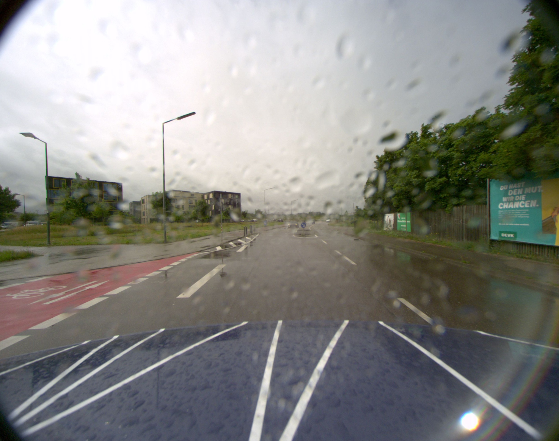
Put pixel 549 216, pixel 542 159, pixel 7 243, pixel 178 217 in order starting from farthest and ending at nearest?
pixel 178 217, pixel 7 243, pixel 549 216, pixel 542 159

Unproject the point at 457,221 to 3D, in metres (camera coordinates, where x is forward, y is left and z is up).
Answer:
(10.01, -9.03, 0.08)

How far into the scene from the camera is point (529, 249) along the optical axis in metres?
6.90

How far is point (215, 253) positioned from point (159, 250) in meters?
3.67

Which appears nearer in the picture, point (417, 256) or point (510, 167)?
point (510, 167)

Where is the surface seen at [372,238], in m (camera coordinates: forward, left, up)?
(15.32, -7.15, -1.25)

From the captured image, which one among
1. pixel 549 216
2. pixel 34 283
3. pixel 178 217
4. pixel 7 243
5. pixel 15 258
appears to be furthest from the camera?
pixel 178 217

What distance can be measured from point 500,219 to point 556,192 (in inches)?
74.8

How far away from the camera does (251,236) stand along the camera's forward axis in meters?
18.1

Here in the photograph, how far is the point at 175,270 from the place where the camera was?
6.87 metres

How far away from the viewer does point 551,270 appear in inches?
223

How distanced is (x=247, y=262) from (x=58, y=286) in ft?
18.0

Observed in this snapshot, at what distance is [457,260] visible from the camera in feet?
23.6

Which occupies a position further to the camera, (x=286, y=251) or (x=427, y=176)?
(x=427, y=176)

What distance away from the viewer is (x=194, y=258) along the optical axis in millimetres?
9156

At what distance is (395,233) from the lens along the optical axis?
1528cm

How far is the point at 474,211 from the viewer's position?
906cm

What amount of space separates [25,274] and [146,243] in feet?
23.2

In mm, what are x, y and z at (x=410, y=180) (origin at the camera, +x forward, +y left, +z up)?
(11881, -7879, 2519)

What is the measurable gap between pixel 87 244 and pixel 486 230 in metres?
23.8

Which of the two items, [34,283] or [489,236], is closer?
[34,283]

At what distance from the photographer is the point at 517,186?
7098 mm

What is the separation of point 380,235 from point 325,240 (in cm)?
558
